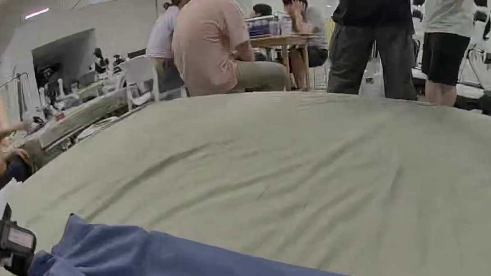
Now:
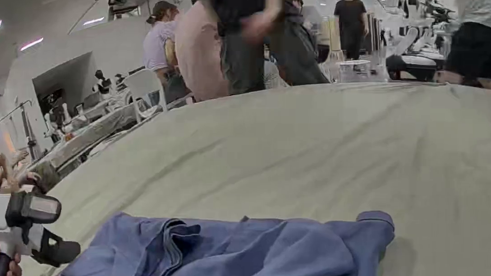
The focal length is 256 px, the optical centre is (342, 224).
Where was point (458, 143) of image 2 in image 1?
[439, 173]
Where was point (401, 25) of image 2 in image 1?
hidden
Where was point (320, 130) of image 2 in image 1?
[303, 146]
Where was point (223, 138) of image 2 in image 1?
[207, 144]
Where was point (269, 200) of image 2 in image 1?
[244, 220]
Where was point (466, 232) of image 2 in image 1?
[432, 273]
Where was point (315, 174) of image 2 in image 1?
[292, 197]
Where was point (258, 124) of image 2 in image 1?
[243, 132]
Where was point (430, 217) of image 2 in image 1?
[399, 254]
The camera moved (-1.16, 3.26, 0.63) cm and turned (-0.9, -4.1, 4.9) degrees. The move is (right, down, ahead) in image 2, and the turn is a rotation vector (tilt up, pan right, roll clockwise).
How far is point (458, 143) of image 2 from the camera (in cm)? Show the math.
Match in image 1: (439, 173)
Lens distortion: too large to triangulate
Depth ≈ 42.9 cm
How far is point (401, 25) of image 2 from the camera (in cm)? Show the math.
Match in image 1: hidden, so can't triangulate
Depth ≈ 282.3 cm
